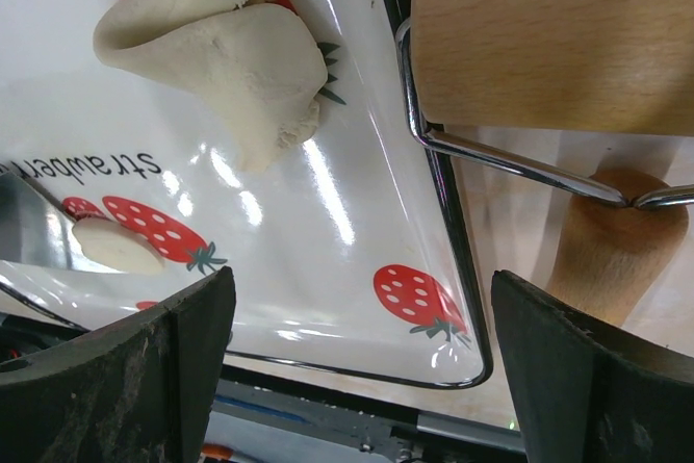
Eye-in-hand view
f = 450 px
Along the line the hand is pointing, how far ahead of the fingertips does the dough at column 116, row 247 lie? approximately 6.4 cm
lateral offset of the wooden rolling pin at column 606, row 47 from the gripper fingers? right by 3.8 cm
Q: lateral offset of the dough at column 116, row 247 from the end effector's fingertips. left by 13.7 cm
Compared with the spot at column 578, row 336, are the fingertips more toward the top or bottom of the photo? top
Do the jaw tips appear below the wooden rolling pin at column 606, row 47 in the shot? yes
